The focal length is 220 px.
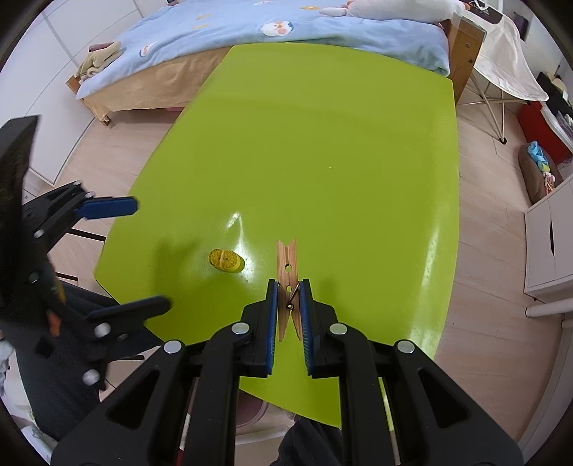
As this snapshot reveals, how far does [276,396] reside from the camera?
166 millimetres

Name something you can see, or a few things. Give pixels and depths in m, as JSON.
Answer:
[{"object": "wooden clothespin", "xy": [287, 265], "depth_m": 0.125}]

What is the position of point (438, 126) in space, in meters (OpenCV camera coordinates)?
(0.226, -0.158, 0.243)

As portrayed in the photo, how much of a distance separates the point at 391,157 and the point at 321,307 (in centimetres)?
21.6

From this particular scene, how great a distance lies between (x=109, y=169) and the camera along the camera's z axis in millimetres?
894

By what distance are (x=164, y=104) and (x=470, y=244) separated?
4.196ft

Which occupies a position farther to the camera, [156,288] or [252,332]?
[156,288]

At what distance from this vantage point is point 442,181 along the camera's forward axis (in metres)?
0.218

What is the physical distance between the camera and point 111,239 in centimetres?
25.2

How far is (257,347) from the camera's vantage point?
71mm

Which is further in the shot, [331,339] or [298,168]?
[298,168]

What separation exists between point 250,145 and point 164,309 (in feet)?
0.719

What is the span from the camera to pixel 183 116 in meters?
0.314

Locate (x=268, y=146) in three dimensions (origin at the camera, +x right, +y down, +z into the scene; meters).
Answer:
(-0.022, -0.107, 0.258)

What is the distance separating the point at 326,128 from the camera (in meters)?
0.257

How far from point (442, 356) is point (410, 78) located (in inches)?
27.58

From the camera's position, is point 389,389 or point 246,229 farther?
point 246,229

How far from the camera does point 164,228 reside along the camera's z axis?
0.241 metres
